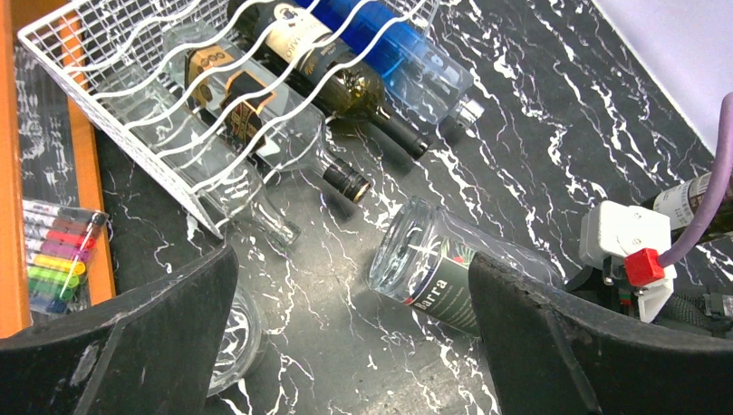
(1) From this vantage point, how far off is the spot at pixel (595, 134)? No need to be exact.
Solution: Its depth is about 57 cm.
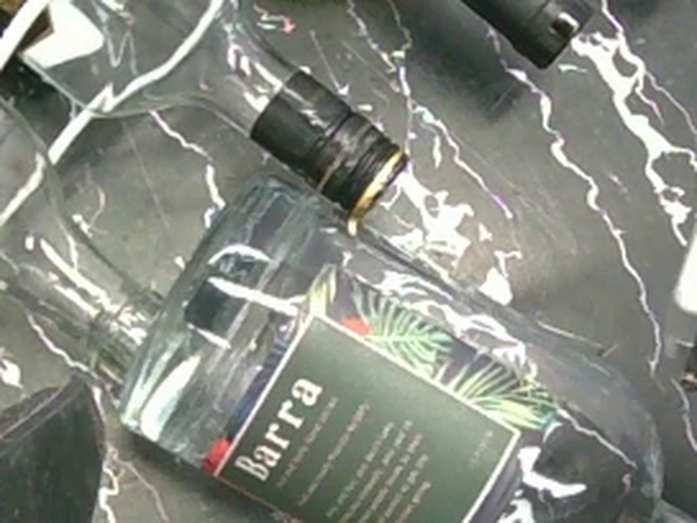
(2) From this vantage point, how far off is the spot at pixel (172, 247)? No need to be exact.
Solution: Its depth is about 41 cm.
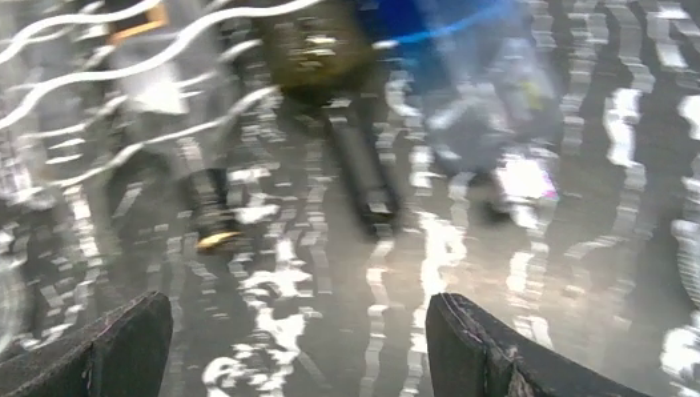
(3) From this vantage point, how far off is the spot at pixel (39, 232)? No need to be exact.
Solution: Its depth is about 42 cm.
